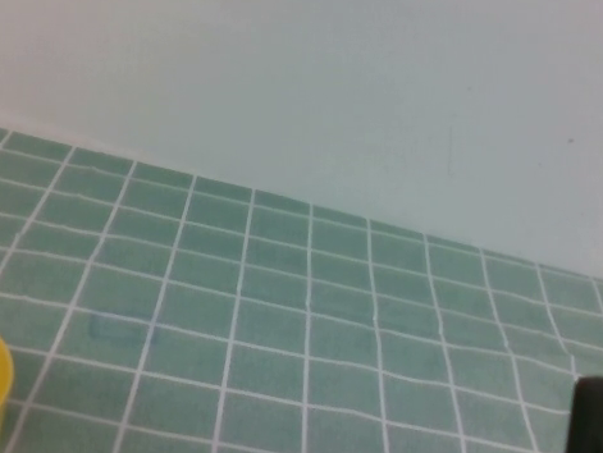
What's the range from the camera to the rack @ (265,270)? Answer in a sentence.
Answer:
I can't find the rack in this picture.
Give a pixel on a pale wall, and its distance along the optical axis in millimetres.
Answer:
(361,54), 572 millimetres
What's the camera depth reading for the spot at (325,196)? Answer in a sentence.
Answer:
The distance between the camera and the spot at (325,196) comes out to 638 millimetres.
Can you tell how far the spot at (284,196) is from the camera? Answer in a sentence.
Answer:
Measured from the camera, the spot at (284,196) is 639 millimetres away.
